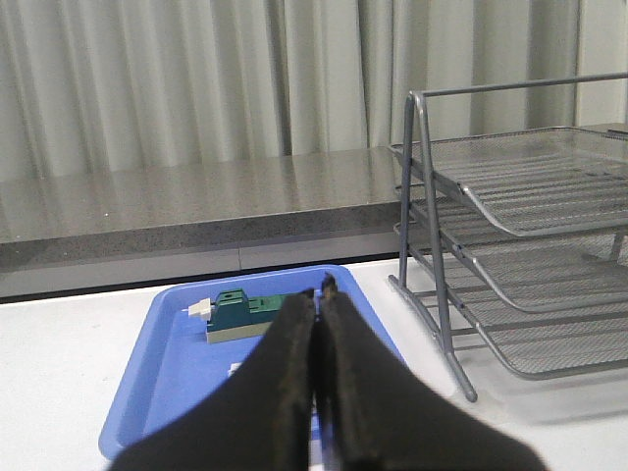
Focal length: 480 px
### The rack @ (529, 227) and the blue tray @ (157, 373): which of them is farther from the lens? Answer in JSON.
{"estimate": "blue tray"}

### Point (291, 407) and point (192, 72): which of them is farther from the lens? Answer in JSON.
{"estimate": "point (192, 72)"}

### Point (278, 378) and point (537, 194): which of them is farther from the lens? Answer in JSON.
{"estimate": "point (537, 194)"}

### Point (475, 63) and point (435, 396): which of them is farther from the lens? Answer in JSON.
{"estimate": "point (475, 63)"}

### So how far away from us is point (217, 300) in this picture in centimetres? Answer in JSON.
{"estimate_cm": 56.5}

